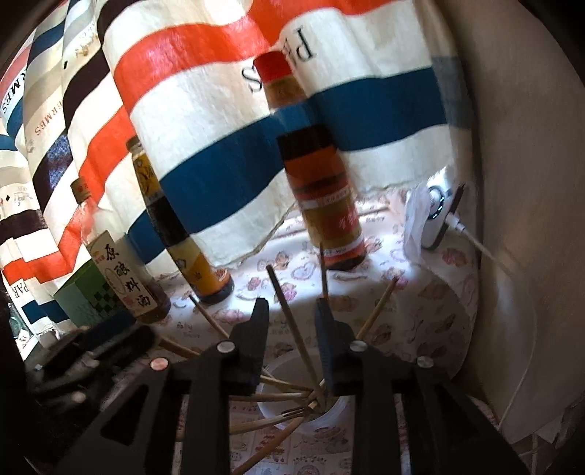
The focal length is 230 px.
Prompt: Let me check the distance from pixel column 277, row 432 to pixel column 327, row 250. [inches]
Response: 10.0 in

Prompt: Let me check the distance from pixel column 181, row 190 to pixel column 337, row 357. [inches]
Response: 7.2 in

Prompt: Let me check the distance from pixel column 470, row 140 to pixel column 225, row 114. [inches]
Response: 8.8 in

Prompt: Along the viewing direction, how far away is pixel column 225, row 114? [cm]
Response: 17.1 cm

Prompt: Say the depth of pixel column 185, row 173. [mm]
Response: 172 mm

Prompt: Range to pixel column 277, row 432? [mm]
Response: 225 mm

